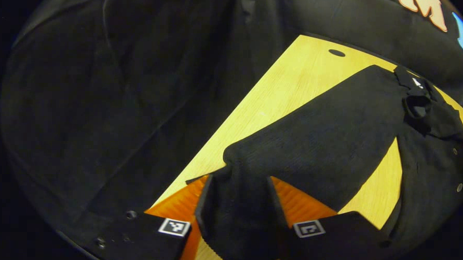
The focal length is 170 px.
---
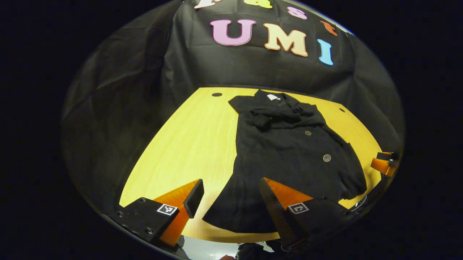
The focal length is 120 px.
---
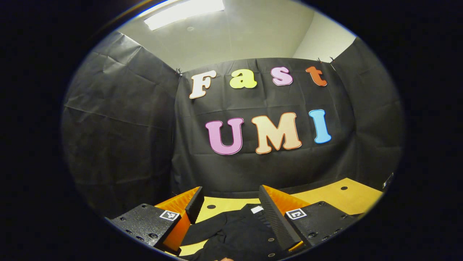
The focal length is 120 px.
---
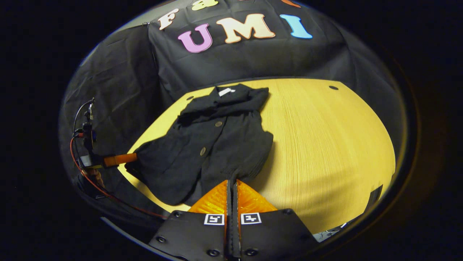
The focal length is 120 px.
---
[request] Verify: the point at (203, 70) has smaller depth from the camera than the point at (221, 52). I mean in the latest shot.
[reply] No
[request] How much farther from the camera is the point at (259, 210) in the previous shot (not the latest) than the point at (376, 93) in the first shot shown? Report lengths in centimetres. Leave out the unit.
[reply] 22.9
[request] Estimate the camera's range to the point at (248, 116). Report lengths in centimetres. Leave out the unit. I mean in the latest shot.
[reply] 34.4
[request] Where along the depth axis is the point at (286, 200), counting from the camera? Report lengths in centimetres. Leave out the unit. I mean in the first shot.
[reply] 9.4
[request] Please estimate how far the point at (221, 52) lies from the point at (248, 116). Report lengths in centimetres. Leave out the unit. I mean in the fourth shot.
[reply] 75.0
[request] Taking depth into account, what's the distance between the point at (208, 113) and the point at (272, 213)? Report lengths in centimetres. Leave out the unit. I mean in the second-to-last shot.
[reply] 89.1
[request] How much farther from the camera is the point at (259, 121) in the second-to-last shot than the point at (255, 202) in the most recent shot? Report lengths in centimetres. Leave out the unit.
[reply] 68.0
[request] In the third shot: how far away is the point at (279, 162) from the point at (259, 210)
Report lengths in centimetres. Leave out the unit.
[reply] 39.6
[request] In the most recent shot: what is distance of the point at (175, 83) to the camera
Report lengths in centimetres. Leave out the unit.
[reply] 93.3
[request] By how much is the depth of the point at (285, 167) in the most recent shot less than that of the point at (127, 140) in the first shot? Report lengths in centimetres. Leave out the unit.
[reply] 9.6
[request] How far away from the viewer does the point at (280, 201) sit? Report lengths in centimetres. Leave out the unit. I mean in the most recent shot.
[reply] 16.3
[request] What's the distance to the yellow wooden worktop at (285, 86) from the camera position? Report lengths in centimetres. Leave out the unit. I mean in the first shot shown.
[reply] 23.8
